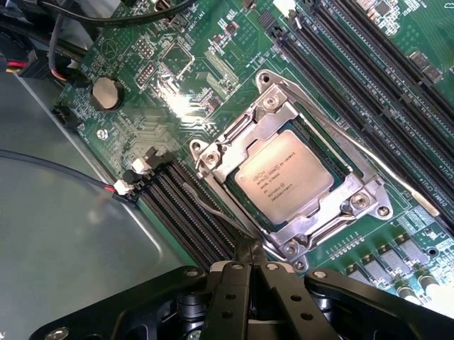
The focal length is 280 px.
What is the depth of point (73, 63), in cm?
18.9
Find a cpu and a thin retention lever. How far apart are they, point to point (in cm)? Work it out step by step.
Cpu: at (284, 185), depth ≈ 15.2 cm
Thin retention lever: at (397, 178), depth ≈ 13.8 cm
Gap across the image ≈ 5.3 cm
Depth gap = 15.2 − 13.8 = 1.4 cm
Straight-line distance = √(gap across the image² + depth gap²) = √(5.3² + 1.4²) = 5.5 cm
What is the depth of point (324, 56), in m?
0.138
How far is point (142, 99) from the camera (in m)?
0.177
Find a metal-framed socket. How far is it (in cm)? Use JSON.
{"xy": [213, 152], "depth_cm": 16.3}
